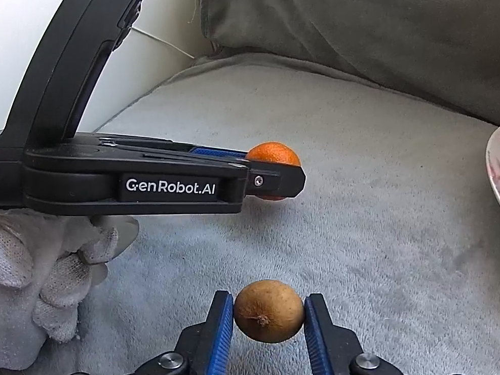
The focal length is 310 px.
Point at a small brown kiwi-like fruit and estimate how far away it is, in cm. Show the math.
Position in the image: (269, 313)
Opposite edges: (268, 279), (268, 342)
Size in pixels = 342 - 279 = 63 px
Real size ≈ 2.4 cm
Depth = focal length × real size / size in pixels = 310 × 2.4 / 63 = 11.8 cm
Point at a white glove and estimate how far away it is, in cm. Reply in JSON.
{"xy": [22, 267], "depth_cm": 10.4}
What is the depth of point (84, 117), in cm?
36.4
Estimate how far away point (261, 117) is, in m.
0.296
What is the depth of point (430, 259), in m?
0.159
